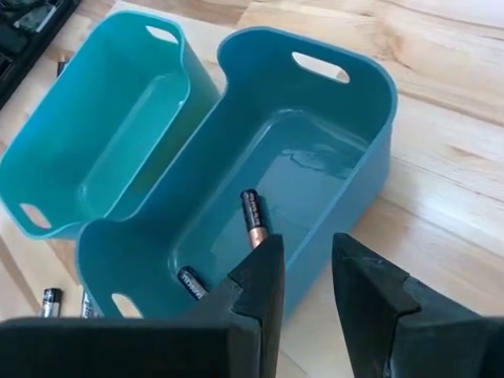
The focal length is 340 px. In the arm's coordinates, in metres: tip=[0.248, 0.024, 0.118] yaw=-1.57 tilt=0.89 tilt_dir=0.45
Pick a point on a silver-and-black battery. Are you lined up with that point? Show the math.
Silver-and-black battery: pixel (53, 294)
Going straight down, the gripper lands at: (383, 295)
Offset right in the image: about -0.304 m
Offset up in the image: about 0.012 m
Image right, in the arm's axes = (cos(yaw), sin(yaw)) = (cos(-1.57), sin(-1.57)) = (0.001, -1.000)
Image up, in the arm's axes = (-sin(yaw), cos(yaw)) = (1.000, 0.001)
Move = offset right * image right + offset up * image up = -0.304 * (0.001, -1.000) + 0.012 * (1.000, 0.001) = (0.012, 0.304) m
Target = tip + move = (0.248, 0.024) + (0.012, 0.304) = (0.260, 0.328) m
Length of the move = sqrt(0.012^2 + 0.304^2) = 0.304 m
Lined up (within 0.02 m)? 0.304 >= 0.02, so no
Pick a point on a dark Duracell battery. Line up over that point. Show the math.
Dark Duracell battery: pixel (255, 226)
Going straight down, the gripper lands at: (383, 295)
Offset right in the image: about -0.081 m
Offset up in the image: about 0.051 m
Image right, in the arm's axes = (cos(yaw), sin(yaw)) = (cos(-1.57), sin(-1.57)) = (0.001, -1.000)
Image up, in the arm's axes = (-sin(yaw), cos(yaw)) = (1.000, 0.001)
Move = offset right * image right + offset up * image up = -0.081 * (0.001, -1.000) + 0.051 * (1.000, 0.001) = (0.051, 0.081) m
Target = tip + move = (0.248, 0.024) + (0.051, 0.081) = (0.299, 0.105) m
Length of the move = sqrt(0.051^2 + 0.081^2) = 0.096 m
Lined up before the move (within 0.02 m)? 0.096 >= 0.02, so no
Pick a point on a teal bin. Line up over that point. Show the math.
Teal bin: pixel (132, 96)
Going straight down, the gripper lands at: (383, 295)
Offset right in the image: about -0.238 m
Offset up in the image: about 0.222 m
Image right, in the arm's axes = (cos(yaw), sin(yaw)) = (cos(-1.57), sin(-1.57)) = (0.001, -1.000)
Image up, in the arm's axes = (-sin(yaw), cos(yaw)) = (1.000, 0.001)
Move = offset right * image right + offset up * image up = -0.238 * (0.001, -1.000) + 0.222 * (1.000, 0.001) = (0.222, 0.238) m
Target = tip + move = (0.248, 0.024) + (0.222, 0.238) = (0.470, 0.262) m
Length of the move = sqrt(0.222^2 + 0.238^2) = 0.325 m
Lined up before the move (within 0.02 m)? 0.325 >= 0.02, so no
